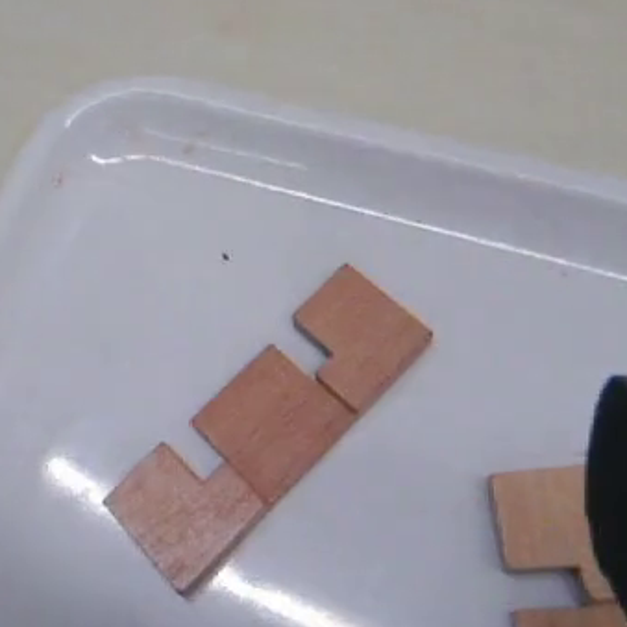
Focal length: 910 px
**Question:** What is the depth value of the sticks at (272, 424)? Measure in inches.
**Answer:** 7.9 in

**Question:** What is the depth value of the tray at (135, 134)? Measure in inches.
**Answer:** 9.5 in

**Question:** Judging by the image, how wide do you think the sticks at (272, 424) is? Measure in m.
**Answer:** 0.027 m

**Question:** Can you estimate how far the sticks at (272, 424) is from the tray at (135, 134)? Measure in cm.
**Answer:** 8.6 cm

